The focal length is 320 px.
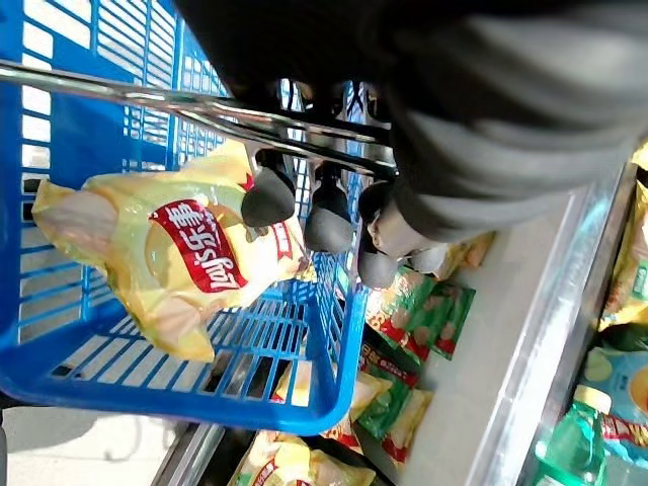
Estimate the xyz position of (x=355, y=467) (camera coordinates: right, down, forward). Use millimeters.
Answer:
(46, 391, 605)

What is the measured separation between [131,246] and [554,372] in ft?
1.370

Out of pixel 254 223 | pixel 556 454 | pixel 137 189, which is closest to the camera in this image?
pixel 254 223

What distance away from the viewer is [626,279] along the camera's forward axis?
1.415 ft

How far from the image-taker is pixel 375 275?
0.402 ft

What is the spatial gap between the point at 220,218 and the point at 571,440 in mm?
420

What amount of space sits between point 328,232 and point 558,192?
7.3 cm

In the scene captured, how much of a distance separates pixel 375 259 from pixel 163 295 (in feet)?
0.536

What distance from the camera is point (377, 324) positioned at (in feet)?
2.113

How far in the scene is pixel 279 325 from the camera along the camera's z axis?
35.5 cm

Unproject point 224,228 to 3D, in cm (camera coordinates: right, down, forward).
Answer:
(-7.8, -2.5, 22.6)

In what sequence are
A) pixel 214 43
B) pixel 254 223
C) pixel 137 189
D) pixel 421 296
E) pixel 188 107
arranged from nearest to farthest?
pixel 214 43, pixel 188 107, pixel 254 223, pixel 137 189, pixel 421 296

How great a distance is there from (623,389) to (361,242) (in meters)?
0.430

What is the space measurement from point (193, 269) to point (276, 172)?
12.9 centimetres

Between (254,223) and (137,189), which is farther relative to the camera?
(137,189)

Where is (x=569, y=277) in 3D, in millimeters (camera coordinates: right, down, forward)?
(264, 16, 351)

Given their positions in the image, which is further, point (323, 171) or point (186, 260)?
point (186, 260)

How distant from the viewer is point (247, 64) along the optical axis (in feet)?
0.246

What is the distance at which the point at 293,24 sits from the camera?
61 mm

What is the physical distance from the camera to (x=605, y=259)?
35.5 centimetres

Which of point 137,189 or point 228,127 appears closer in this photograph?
point 228,127

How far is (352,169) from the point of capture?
4.57 inches

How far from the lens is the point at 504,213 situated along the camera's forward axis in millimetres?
67
